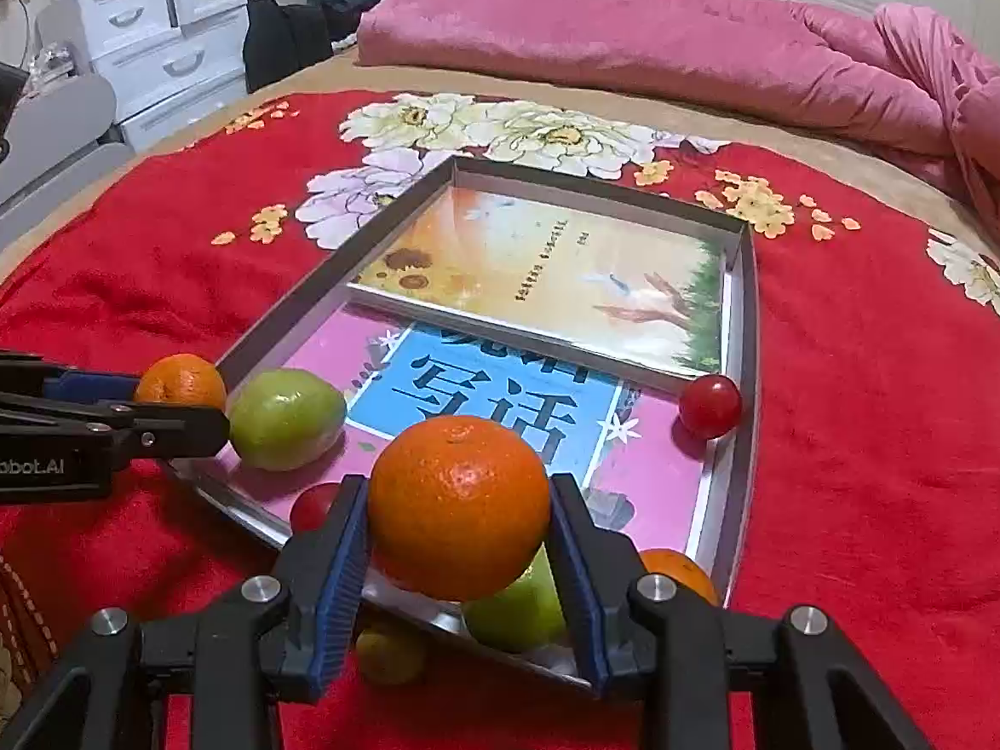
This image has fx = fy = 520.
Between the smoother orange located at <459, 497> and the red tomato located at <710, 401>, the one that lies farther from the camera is the red tomato.
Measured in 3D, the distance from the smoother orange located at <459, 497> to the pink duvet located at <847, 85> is 74.1 centimeters.
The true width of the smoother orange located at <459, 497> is 3.8 centimeters.
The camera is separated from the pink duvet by 47.9 centimeters.
